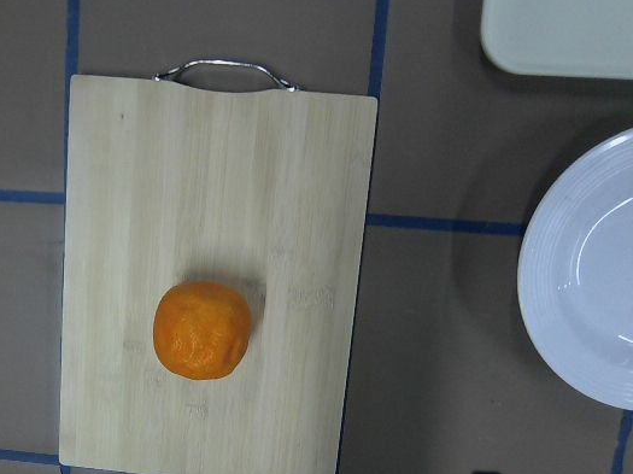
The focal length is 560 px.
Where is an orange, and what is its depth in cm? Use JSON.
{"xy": [203, 321], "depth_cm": 37.4}
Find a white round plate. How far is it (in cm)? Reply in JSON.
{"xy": [575, 265], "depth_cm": 40.6}
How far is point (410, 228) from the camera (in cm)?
42.2
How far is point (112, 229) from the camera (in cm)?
42.7
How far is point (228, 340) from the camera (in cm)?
38.0
